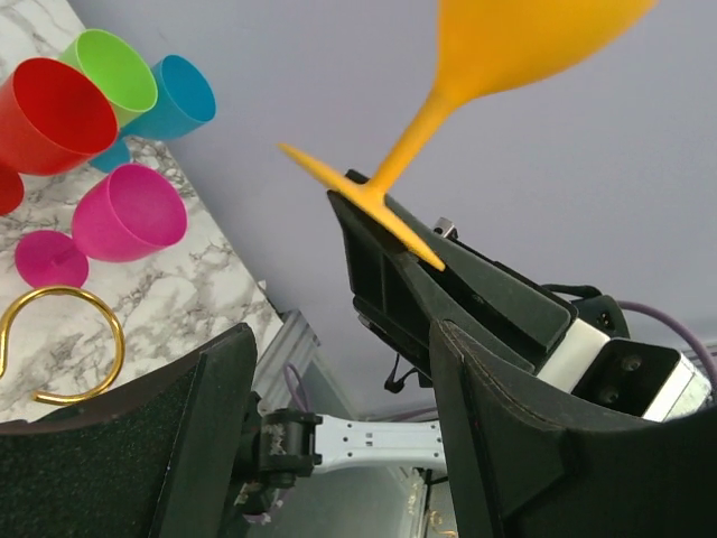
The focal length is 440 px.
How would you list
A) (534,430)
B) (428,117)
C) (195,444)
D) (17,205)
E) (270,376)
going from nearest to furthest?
(534,430) → (195,444) → (428,117) → (17,205) → (270,376)

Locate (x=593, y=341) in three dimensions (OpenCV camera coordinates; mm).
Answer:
(112, 32, 212)

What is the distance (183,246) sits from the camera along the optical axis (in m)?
0.647

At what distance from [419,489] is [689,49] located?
3.094 feet

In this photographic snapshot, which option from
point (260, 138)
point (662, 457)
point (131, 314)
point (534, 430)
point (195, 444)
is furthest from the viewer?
point (260, 138)

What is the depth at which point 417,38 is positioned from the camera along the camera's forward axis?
1.815ft

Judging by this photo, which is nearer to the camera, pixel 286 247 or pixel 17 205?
pixel 17 205

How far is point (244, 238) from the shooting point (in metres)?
0.780

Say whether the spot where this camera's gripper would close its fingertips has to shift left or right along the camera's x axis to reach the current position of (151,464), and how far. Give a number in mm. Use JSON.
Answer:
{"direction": "left", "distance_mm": 29}

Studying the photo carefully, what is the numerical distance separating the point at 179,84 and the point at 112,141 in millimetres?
177

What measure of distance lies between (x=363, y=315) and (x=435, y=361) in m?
0.106

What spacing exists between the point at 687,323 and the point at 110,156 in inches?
33.99

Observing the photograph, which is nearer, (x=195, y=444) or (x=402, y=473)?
(x=195, y=444)

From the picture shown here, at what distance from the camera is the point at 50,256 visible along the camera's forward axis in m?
0.474

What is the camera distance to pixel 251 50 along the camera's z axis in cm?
61.4

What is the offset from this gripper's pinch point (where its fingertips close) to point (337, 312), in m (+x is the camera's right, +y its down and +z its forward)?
(-0.039, 0.051, 0.671)

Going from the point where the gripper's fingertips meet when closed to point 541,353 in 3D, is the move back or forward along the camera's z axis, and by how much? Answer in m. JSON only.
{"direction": "forward", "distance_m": 0.053}

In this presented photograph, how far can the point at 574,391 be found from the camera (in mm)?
206

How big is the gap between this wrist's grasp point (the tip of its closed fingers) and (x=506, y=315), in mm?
91

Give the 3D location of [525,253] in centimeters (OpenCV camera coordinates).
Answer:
(24.7, -3.2, 66.2)

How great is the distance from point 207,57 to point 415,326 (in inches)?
23.32

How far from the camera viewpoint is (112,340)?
50.8 centimetres

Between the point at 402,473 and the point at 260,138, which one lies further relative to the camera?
the point at 402,473

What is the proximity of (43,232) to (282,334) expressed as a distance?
1.313 feet

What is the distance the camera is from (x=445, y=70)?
0.149m

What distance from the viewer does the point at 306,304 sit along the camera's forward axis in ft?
2.711

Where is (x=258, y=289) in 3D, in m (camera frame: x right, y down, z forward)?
(-0.182, 0.026, 0.766)
